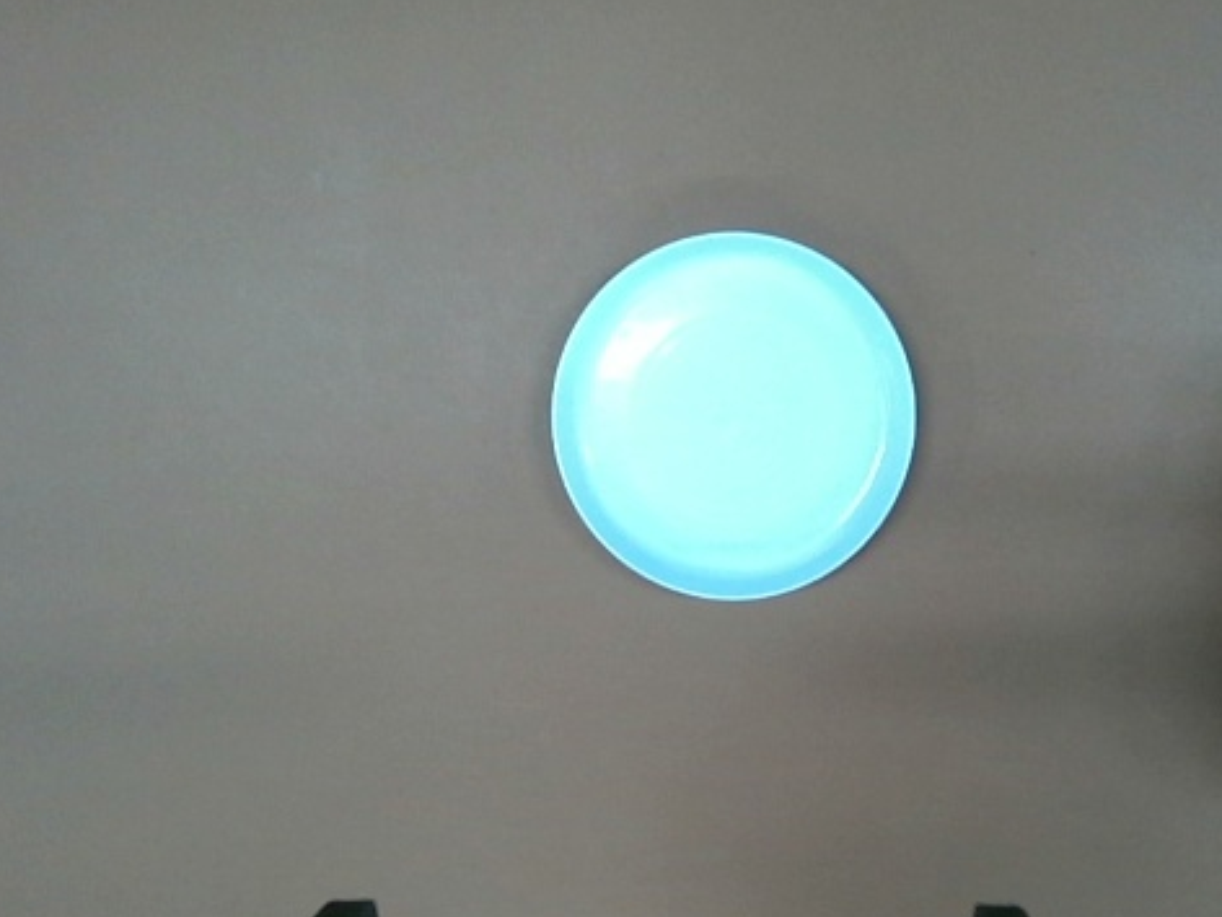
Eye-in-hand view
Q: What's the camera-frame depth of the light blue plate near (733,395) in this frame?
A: 51.9 cm.
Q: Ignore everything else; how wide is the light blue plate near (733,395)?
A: 18.5 cm.
